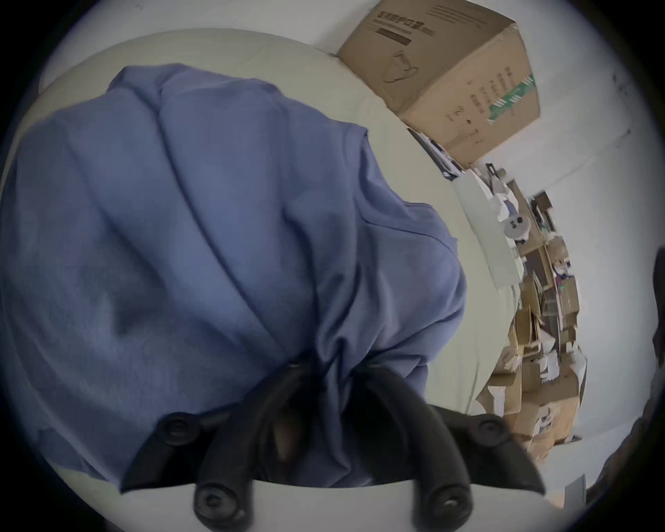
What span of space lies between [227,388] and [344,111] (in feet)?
1.104

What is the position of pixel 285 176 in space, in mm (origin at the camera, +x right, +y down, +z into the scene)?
(-30, -58, 116)

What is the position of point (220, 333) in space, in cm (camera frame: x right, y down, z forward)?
(-5.4, 3.2, 8.1)

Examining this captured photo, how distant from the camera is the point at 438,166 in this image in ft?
1.235

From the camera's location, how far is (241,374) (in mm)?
79

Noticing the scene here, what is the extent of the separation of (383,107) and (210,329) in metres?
0.550

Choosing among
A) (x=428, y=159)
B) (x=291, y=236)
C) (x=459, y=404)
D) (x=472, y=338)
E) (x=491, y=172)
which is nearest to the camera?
(x=291, y=236)

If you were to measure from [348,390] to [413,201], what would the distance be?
0.222 metres

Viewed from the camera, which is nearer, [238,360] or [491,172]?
[238,360]

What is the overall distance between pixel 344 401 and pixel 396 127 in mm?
463

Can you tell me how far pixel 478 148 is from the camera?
1.811 feet

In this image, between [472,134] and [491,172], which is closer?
[472,134]

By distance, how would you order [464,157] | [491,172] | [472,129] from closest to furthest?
[472,129]
[464,157]
[491,172]

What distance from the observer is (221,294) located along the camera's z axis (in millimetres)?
82

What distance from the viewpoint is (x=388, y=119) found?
334 mm

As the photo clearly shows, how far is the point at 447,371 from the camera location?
158 millimetres

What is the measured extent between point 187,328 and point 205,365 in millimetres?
19

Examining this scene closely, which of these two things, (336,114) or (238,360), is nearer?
(238,360)

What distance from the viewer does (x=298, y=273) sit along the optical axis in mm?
107

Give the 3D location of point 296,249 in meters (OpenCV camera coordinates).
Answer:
(-0.020, -0.010, 0.110)

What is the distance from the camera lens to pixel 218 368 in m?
0.075

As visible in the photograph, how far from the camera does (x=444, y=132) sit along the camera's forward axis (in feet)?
1.521

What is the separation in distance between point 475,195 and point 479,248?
0.122m
